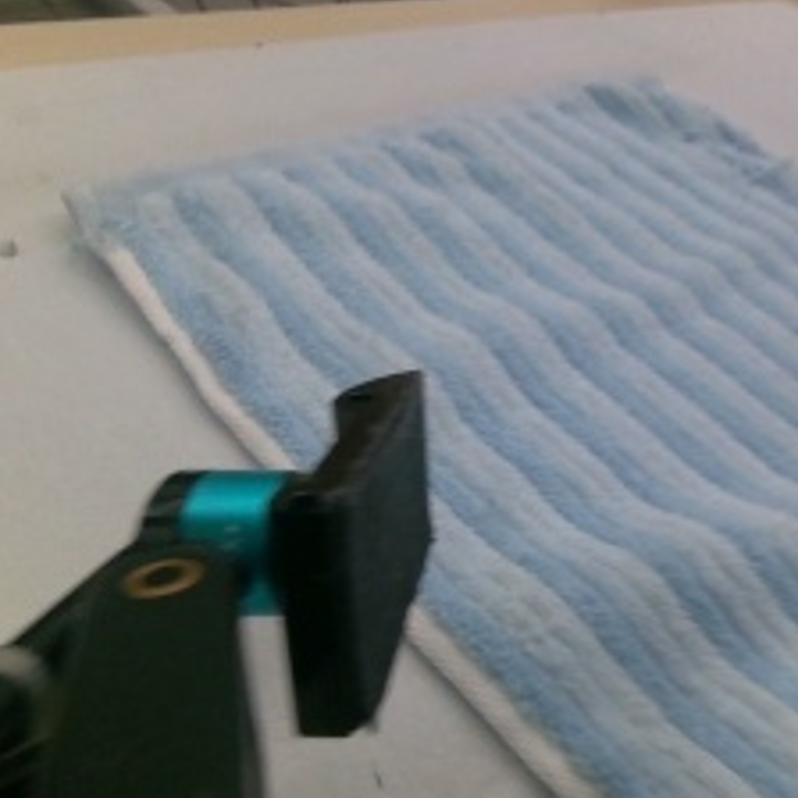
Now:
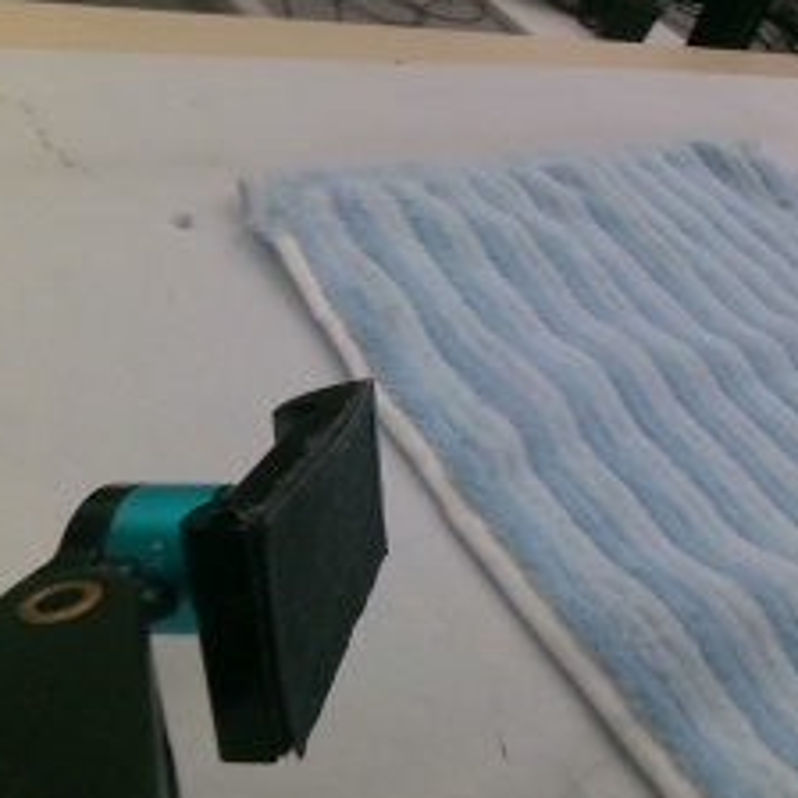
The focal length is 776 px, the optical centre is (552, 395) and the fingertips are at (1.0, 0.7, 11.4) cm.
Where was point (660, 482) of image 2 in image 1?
[553, 456]
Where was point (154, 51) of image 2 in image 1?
out of view
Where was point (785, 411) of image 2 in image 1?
[694, 357]
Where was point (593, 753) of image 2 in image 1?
[482, 767]
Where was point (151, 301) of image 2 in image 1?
out of view
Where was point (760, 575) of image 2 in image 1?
[663, 541]
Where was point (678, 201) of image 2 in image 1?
[572, 150]
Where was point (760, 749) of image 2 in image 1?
[670, 733]
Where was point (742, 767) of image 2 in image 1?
[650, 756]
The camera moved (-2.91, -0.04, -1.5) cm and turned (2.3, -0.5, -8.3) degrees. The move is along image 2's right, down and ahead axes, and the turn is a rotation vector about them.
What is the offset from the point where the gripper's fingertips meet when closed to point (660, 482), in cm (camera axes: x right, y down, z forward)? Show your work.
Same point in image 1: (553, 456)
Lens distortion: small
Corrected for the turn = (553, 456) rotated by (-2.3, 0.5, 8.3) degrees = (549, 487)
Disparity in x = 549 - 660 = -111 px
Pixels from centre = 549 - 552 = -3 px
Depth = (focal length * move right - pixels from centre * move ahead) / disparity = (776 * (-2.91) - (-3) * (-1.5)) / (-111) = (-2258.16 - 4.5) / (-111) = -2262.66 / (-111) = 20.4 cm
Right of the camera = (x - centre x) * depth / focal length = (660 - 552) * 20.4 / 776 = 2.8 cm
Down from the camera = (y - centre y) * depth / focal length = (482 - 395) * 20.4 / 776 = 2.3 cm
From the fingertips = (right, down, depth) - fingertips = (2.8, 2.3, 20.4) - (1.0, 0.7, 11.4) = (1.8, 1.6, 9.0) cm
Between the fingers? no
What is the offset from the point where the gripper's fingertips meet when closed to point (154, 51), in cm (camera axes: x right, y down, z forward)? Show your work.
Same point in image 1: out of view, so can't triangulate
Estimated depth: about 26.4 cm
Right of the camera: about -13.7 cm
Down from the camera: about -11.8 cm
From the fingertips = (right, down, depth) - fingertips = (-13.7, -11.8, 26.4) - (1.0, 0.7, 11.4) = (-14.7, -12.5, 15.0) cm
Between the fingers? no
